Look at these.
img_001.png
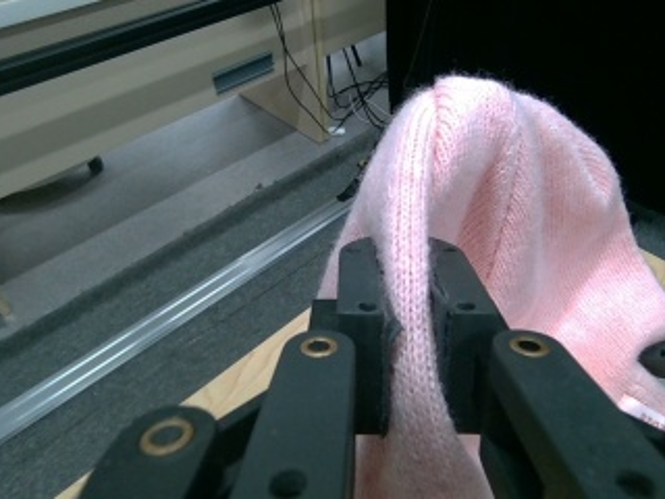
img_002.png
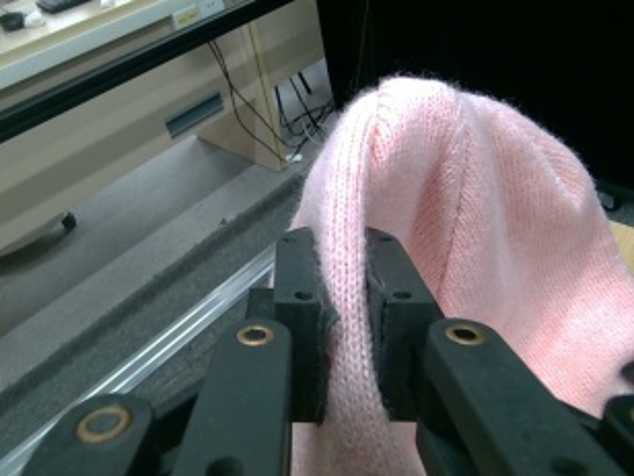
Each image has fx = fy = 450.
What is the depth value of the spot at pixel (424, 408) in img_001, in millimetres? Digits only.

83

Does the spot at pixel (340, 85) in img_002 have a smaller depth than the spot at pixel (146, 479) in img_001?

No.

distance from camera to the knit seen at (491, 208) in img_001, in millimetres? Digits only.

147

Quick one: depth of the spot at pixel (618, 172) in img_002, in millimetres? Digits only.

1244

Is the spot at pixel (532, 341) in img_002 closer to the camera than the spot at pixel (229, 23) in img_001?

Yes.

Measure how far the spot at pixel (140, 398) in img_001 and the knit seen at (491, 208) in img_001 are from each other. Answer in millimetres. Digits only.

1131

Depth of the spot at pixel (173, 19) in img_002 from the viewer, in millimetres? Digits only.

1168

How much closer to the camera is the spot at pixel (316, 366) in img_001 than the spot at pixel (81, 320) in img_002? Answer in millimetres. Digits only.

1224

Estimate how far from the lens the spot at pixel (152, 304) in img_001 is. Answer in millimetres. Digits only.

1256

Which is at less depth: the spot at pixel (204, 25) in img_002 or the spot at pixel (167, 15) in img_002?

spot at pixel (204, 25) in img_002

